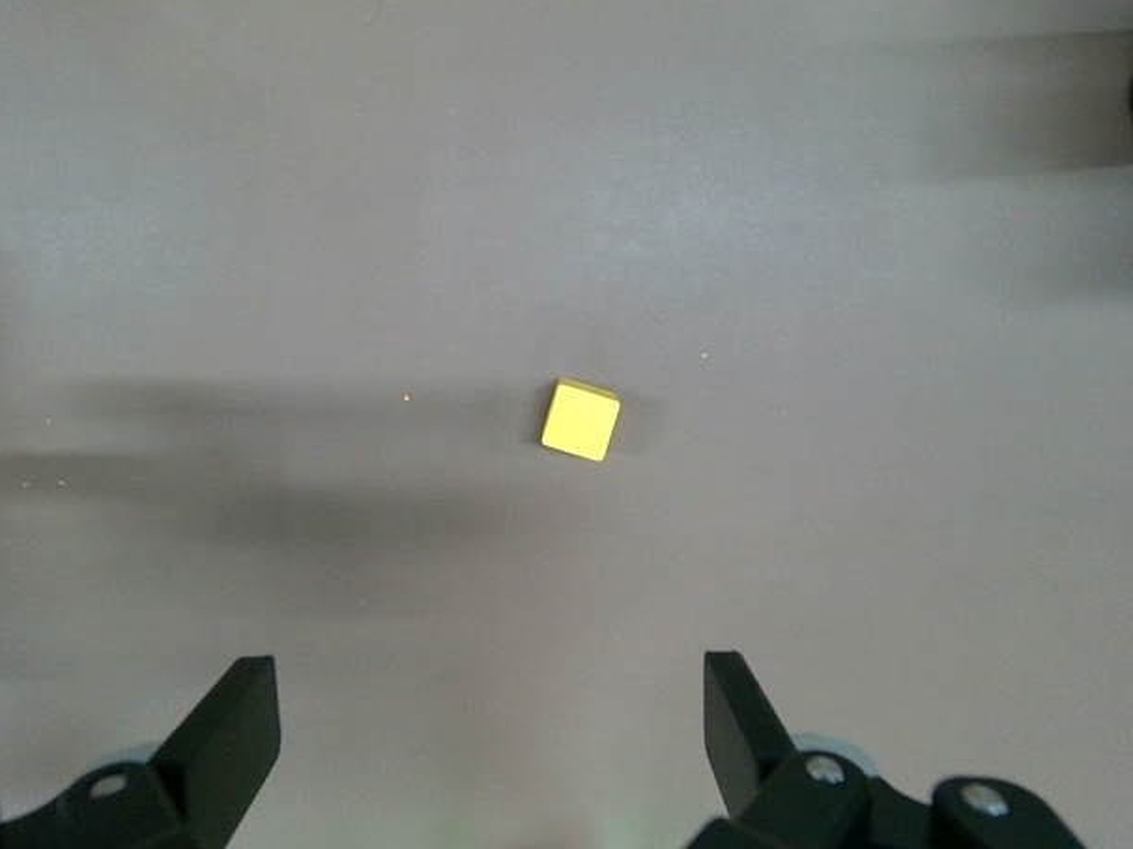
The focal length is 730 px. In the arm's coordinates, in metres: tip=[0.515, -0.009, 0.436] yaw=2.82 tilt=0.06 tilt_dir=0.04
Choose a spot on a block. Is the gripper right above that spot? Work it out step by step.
Block: at (582, 414)
Where the gripper would land: (551, 408)
Gap right in the picture ≈ 0.025 m
Gap up in the picture ≈ -0.004 m
Picture right, in the arm's axes = (cos(yaw), sin(yaw)) = (cos(2.82), sin(2.82)) = (-0.949, 0.316)
Picture up, in the arm's axes = (-sin(yaw), cos(yaw)) = (-0.316, -0.949)
Move = gap right × picture right + gap up × picture up = 0.025 × (-0.949, 0.316) + (-0.004) × (-0.316, -0.949) = (-0.022, 0.012) m
Goal = tip + move = (0.515, -0.009) + (-0.022, 0.012) = (0.493, 0.003) m
Length of the move = √((-0.022)² + 0.012²) = 0.025 m
Lined up (within 0.02 m)? 0.025 ≥ 0.02, so no
